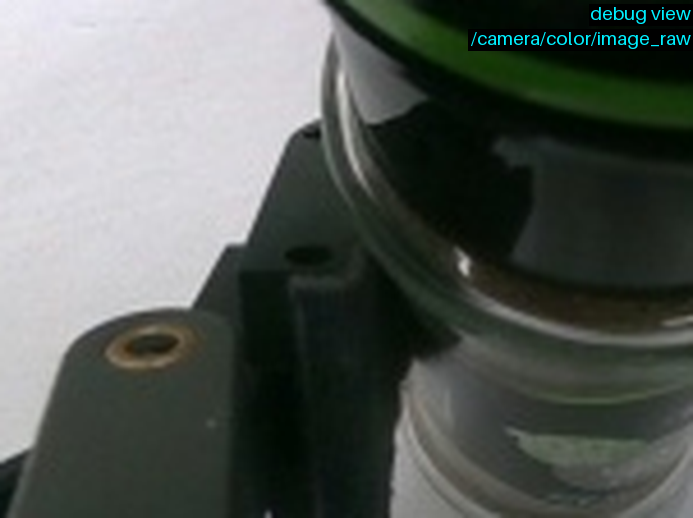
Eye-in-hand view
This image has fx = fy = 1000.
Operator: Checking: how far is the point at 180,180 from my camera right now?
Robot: The estimated depth of the point at 180,180 from the camera is 162 millimetres.
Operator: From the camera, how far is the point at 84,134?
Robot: The distance between the lens and the point at 84,134 is 168 millimetres.
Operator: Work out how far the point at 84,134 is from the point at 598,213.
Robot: The Euclidean distance from the point at 84,134 to the point at 598,213 measures 133 millimetres.
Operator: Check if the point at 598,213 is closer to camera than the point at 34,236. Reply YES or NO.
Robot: YES
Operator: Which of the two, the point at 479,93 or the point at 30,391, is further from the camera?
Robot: Out of the point at 479,93 and the point at 30,391, the one further from the camera is the point at 30,391.
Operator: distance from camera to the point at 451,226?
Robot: The camera depth at the point at 451,226 is 58 millimetres.
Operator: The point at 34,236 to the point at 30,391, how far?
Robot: From the point at 34,236 to the point at 30,391 it is 25 millimetres.
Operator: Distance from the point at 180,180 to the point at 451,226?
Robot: The distance of the point at 451,226 from the point at 180,180 is about 110 millimetres.
